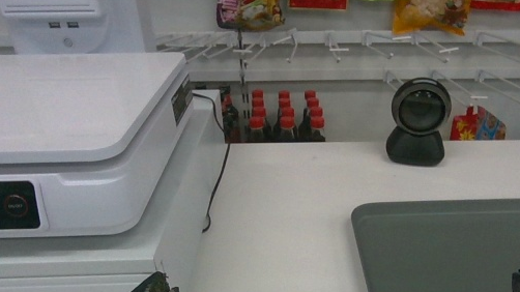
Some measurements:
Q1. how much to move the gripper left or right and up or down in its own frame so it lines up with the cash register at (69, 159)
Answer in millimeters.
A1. 169 mm left / 58 mm down

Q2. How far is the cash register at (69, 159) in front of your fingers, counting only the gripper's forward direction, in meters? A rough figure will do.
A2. 0.18 m

